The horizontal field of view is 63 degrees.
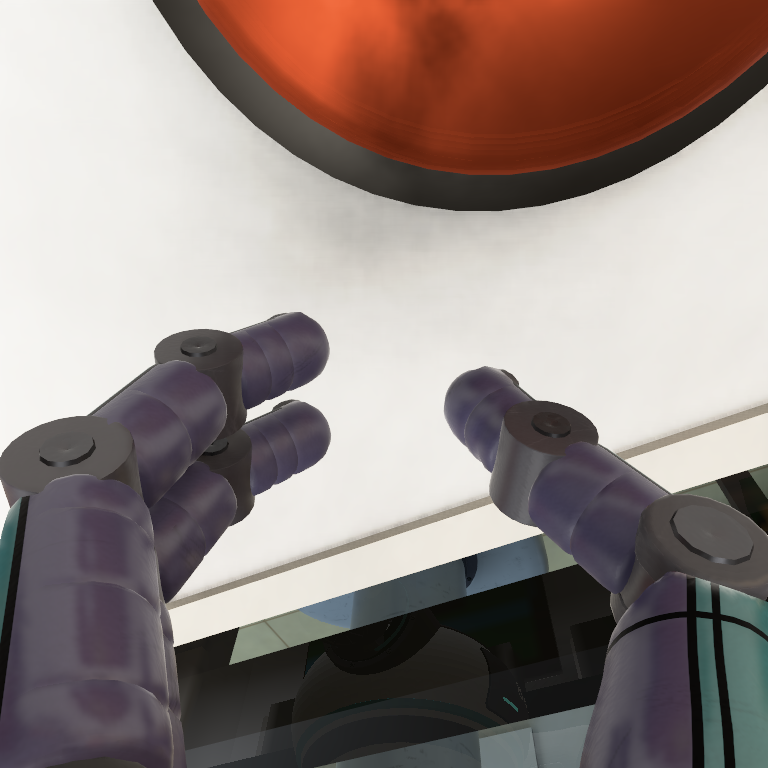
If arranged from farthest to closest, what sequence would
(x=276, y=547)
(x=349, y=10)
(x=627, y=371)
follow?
(x=276, y=547) → (x=627, y=371) → (x=349, y=10)

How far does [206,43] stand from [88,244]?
0.164 feet

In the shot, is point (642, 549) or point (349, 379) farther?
point (349, 379)

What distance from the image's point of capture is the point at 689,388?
141 millimetres

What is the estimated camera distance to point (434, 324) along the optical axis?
5.31 inches

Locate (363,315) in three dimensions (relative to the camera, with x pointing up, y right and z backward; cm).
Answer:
(1.5, -0.4, -13.4)

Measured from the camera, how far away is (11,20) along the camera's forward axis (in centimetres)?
10.7

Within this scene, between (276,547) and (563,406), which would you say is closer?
(563,406)

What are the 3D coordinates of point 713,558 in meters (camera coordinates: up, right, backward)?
(-0.017, 0.032, -0.061)

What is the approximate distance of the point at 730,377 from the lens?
5.46 inches

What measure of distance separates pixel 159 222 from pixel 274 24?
0.175 feet

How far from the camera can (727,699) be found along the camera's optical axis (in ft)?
0.157

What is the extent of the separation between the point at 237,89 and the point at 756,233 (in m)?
0.100

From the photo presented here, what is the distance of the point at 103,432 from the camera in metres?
0.061

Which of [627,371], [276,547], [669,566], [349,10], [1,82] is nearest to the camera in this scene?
[669,566]

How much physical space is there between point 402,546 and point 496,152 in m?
0.108

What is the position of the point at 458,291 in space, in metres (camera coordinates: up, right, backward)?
(0.019, 0.016, -0.131)

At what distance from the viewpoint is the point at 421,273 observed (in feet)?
0.423

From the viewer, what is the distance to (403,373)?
5.58 inches

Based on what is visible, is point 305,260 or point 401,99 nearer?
point 401,99

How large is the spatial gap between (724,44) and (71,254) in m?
0.121

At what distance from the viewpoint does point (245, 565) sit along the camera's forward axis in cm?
17.8
